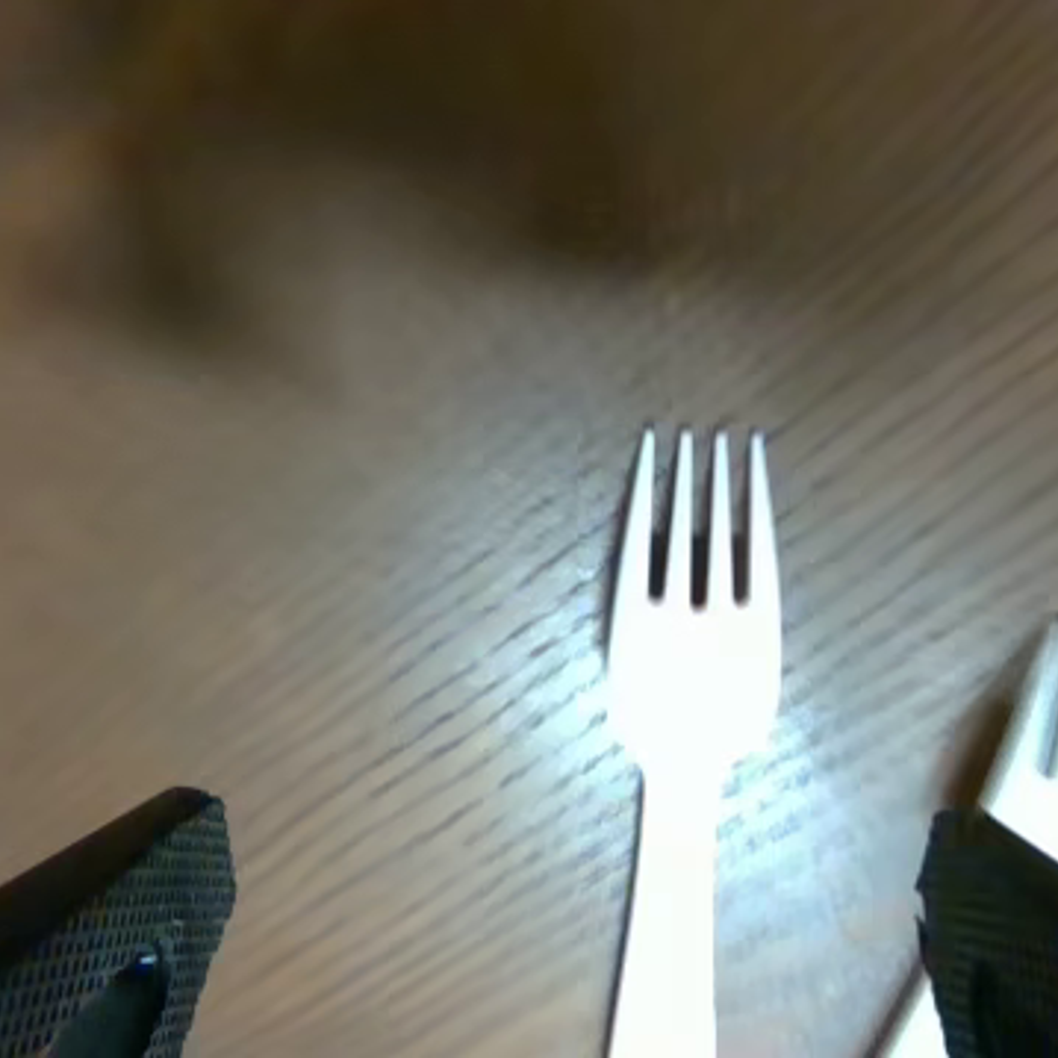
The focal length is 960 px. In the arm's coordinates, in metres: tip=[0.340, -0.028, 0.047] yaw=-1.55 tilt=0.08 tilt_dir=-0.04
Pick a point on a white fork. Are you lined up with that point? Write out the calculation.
White fork: at (691, 655)
Where the gripper would land: (568, 616)
Error right in the image: about 0.019 m
Error up in the image: about -0.006 m
Image right, in the arm's axes = (cos(yaw), sin(yaw)) = (cos(-1.55), sin(-1.55)) = (0.021, -1.000)
Image up, in the arm's axes = (-sin(yaw), cos(yaw)) = (1.000, 0.021)
Move = error right * image right + error up * image up = 0.019 * (0.021, -1.000) + (-0.006) * (1.000, 0.021) = (-0.006, -0.019) m
Goal = tip + move = (0.340, -0.028) + (-0.006, -0.019) = (0.334, -0.047) m
Length of the move = sqrt((-0.006)^2 + (-0.019)^2) = 0.01992 m
Lined up (within 0.02 m)? 0.01992 < 0.02, so yes
